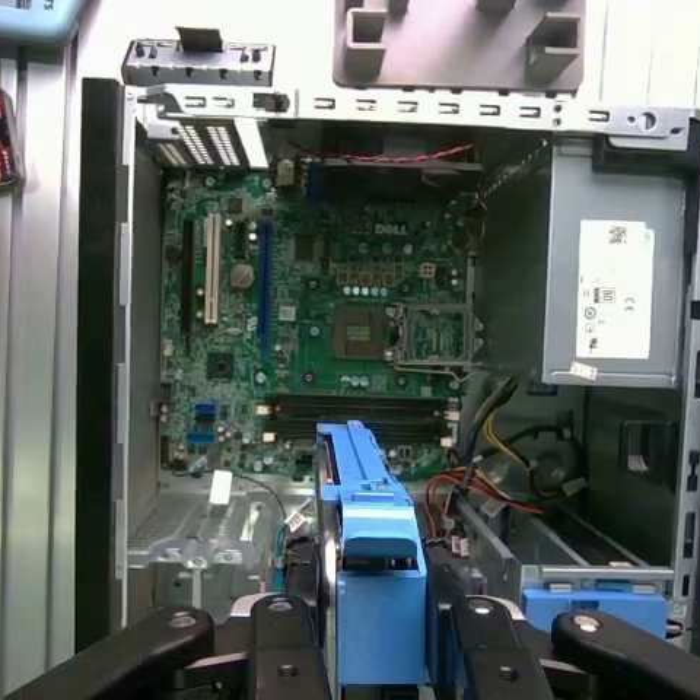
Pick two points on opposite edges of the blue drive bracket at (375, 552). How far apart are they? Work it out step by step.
Actual span ≈ 2.0 cm
Edges: (341, 556), (422, 548)
Span in the image = √((422 − 341)² + (556 − 548)²) = 81 px
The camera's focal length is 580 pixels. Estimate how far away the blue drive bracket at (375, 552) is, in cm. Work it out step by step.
Depth = focal length × actual span ÷ span in the image = 580 × 2.0 ÷ 81 = 14.3 cm
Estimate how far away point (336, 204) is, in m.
0.459
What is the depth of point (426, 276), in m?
0.452
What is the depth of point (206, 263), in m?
0.455
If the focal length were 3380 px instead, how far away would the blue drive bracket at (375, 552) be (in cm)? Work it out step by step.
Depth = focal length × actual span ÷ span in the image = 3380 × 2.0 ÷ 81 = 83.5 cm
